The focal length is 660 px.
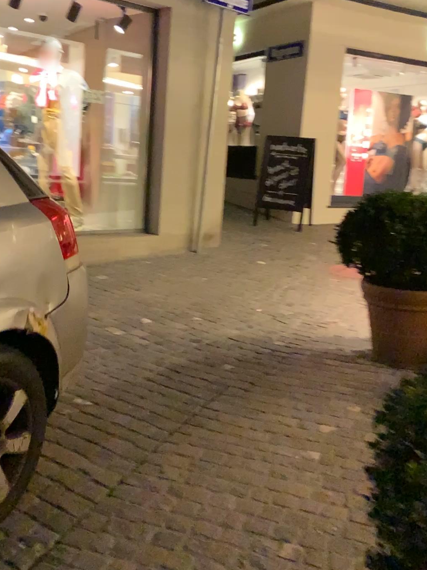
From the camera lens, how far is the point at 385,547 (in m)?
0.95

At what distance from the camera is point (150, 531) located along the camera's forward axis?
2.18 m

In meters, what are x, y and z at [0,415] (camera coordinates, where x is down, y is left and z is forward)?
(0.42, 0.68, 2.10)

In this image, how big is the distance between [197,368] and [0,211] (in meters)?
1.94

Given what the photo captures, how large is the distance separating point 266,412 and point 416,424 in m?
2.27

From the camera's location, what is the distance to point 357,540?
2179 mm

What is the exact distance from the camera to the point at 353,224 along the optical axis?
3.81 meters

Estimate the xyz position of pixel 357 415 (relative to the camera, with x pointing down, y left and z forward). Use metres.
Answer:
(0.62, -0.68, 3.20)

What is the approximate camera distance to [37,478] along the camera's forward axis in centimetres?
244

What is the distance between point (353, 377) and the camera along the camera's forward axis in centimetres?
367

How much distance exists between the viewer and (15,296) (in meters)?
2.07

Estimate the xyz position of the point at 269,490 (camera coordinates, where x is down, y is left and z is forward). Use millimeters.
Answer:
(757, -205, 2479)

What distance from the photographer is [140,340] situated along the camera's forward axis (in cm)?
420

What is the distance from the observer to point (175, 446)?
110 inches
